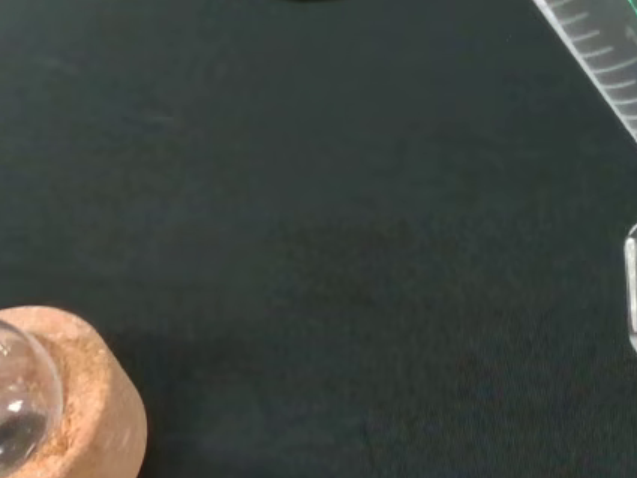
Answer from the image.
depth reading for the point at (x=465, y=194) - 31.6 cm
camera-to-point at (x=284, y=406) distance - 27.1 cm
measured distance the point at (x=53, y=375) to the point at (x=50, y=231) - 12.6 cm
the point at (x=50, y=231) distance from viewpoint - 35.7 cm
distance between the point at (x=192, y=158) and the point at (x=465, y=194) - 11.5 cm
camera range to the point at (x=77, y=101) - 42.0 cm
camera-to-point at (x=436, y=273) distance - 29.4 cm
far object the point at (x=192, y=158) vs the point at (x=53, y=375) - the point at (x=192, y=158)
